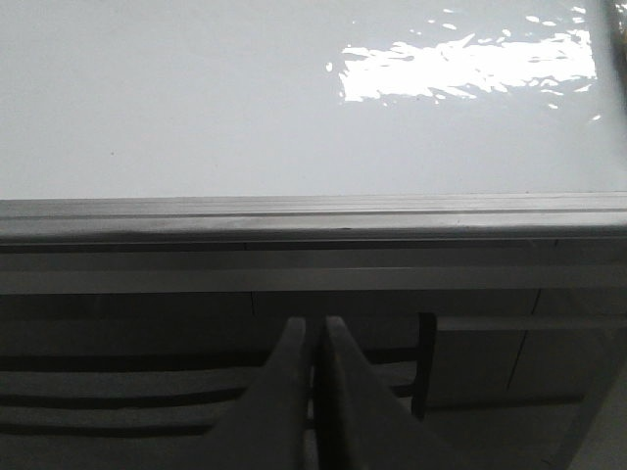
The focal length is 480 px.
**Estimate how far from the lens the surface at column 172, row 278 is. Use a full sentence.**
Looking through the camera, the surface at column 172, row 278 is about 26.1 centimeters away.

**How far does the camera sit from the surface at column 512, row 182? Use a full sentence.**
In this image, the depth of the surface at column 512, row 182 is roughly 24.3 centimeters.

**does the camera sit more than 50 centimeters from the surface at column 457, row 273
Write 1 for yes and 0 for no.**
0

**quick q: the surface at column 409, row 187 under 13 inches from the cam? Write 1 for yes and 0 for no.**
1

